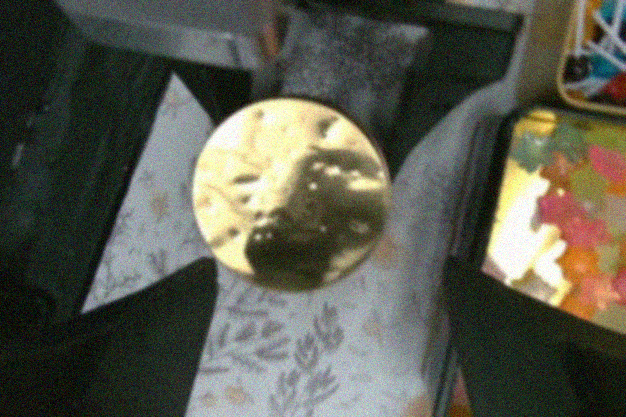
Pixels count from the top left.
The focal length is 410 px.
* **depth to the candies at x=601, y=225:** 0.213 m
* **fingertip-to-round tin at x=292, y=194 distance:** 0.037 m
